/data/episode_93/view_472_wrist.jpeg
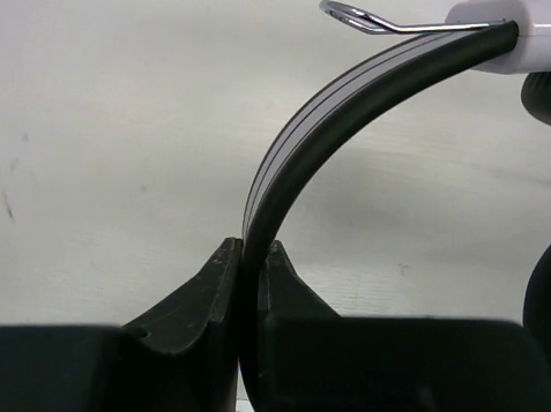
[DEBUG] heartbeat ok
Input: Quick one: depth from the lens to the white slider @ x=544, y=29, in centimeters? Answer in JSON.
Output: {"estimate_cm": 10.6}
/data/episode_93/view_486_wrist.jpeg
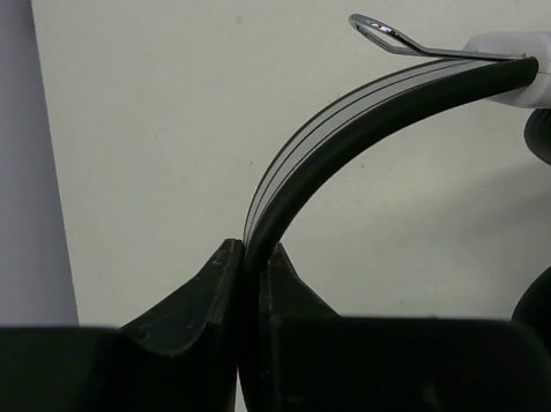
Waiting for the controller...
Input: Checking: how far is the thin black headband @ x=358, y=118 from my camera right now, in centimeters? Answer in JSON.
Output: {"estimate_cm": 11.3}
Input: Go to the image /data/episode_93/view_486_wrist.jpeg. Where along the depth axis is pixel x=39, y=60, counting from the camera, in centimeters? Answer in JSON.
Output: {"estimate_cm": 57.9}
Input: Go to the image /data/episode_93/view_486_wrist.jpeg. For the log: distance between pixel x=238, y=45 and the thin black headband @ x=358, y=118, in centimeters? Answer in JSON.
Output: {"estimate_cm": 31.9}
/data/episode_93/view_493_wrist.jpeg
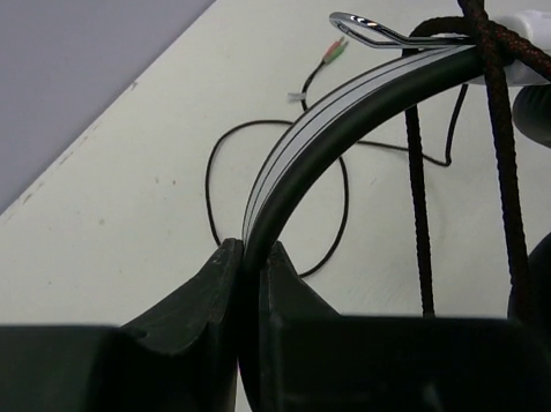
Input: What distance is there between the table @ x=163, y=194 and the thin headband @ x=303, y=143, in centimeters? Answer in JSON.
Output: {"estimate_cm": 48.1}
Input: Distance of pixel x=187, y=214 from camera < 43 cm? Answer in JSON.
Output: {"estimate": false}
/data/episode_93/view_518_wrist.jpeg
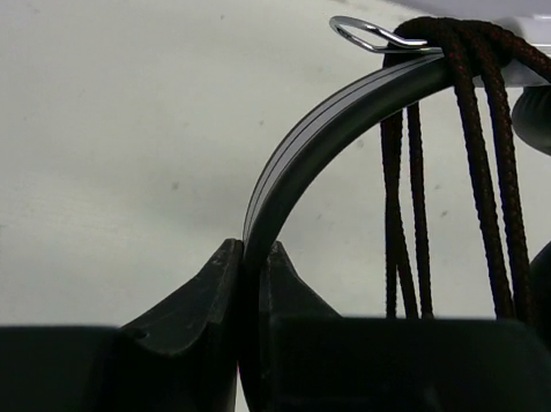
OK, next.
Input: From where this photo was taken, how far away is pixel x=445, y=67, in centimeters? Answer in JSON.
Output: {"estimate_cm": 11.4}
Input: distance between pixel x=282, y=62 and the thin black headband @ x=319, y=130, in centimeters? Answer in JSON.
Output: {"estimate_cm": 33.5}
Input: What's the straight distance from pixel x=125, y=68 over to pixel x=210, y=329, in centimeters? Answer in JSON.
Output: {"estimate_cm": 37.2}
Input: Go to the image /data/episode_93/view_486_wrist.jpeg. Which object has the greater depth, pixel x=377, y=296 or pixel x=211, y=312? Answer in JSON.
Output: {"estimate": "pixel x=377, y=296"}
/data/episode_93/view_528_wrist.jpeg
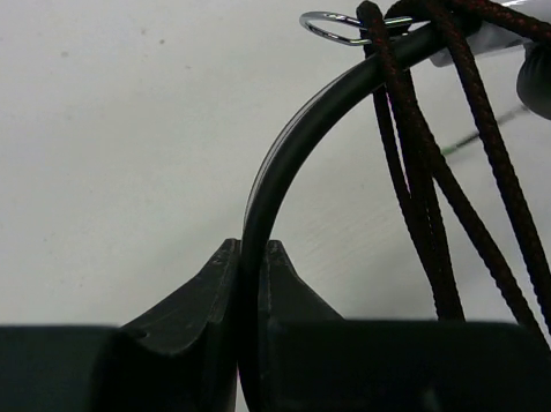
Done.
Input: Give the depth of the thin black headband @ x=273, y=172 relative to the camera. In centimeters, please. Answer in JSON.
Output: {"estimate_cm": 12.5}
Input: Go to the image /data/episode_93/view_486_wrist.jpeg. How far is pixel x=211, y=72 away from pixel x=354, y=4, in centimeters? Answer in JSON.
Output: {"estimate_cm": 14.5}
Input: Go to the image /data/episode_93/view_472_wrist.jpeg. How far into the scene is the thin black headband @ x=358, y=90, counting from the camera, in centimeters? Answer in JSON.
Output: {"estimate_cm": 11.4}
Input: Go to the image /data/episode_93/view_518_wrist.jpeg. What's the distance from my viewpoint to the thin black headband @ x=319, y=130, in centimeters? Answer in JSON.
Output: {"estimate_cm": 11.7}
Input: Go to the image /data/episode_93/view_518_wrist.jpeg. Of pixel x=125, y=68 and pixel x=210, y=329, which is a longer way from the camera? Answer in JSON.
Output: {"estimate": "pixel x=125, y=68"}
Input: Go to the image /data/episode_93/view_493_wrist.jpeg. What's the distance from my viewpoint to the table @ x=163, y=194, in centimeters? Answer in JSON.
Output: {"estimate_cm": 57.9}
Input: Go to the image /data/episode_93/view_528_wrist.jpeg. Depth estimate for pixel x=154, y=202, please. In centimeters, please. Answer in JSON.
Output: {"estimate_cm": 42.4}
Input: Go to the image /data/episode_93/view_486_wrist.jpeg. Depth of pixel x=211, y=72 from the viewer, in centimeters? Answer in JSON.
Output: {"estimate_cm": 42.0}
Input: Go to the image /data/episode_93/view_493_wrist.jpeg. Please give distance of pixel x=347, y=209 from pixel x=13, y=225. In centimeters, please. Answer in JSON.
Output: {"estimate_cm": 46.8}
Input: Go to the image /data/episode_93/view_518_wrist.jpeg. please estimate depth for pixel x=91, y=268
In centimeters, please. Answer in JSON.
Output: {"estimate_cm": 37.2}
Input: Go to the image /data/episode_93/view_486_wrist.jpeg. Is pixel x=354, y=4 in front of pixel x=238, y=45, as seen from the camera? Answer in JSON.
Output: {"estimate": true}
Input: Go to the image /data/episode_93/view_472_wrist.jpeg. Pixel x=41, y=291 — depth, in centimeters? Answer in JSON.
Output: {"estimate_cm": 33.0}
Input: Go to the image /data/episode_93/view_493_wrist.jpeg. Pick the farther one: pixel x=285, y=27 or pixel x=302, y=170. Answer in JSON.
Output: {"estimate": "pixel x=285, y=27"}
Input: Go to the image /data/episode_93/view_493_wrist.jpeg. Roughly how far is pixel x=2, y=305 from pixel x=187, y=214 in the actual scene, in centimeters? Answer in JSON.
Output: {"estimate_cm": 26.6}
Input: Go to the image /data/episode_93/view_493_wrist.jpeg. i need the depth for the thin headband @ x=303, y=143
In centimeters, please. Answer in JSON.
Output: {"estimate_cm": 12.3}
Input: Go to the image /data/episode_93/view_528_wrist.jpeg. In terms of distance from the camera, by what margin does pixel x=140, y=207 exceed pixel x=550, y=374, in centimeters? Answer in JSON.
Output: {"estimate_cm": 39.0}
